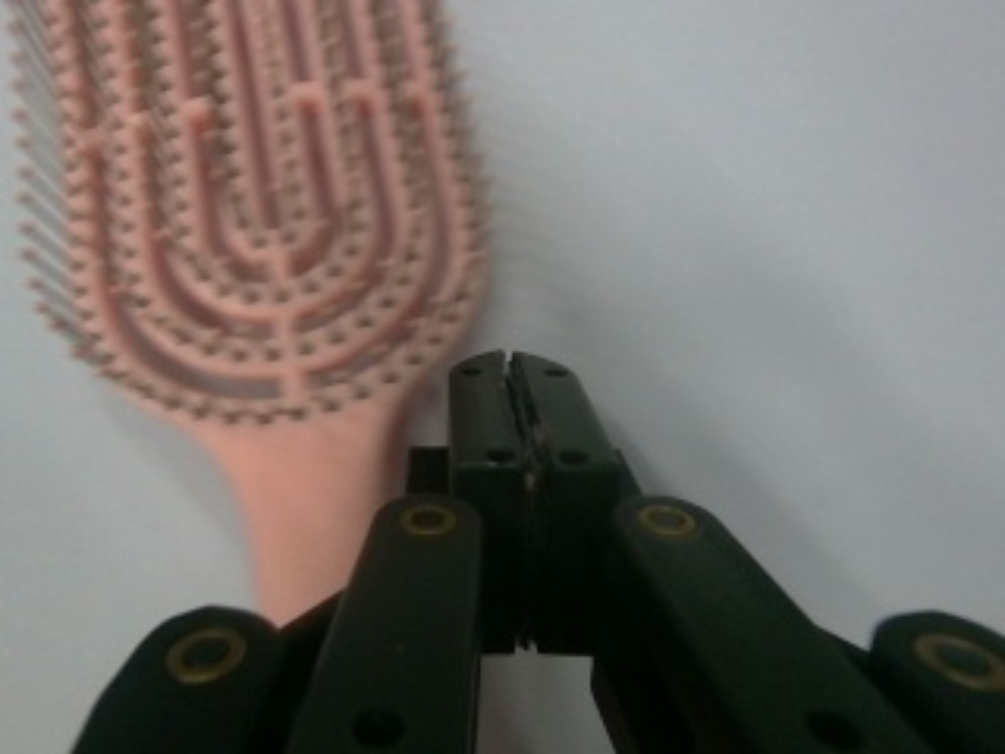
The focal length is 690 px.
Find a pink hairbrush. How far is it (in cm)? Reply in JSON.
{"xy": [246, 221], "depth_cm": 11.7}
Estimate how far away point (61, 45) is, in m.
0.125
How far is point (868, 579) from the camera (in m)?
0.120
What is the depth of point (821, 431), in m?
0.125
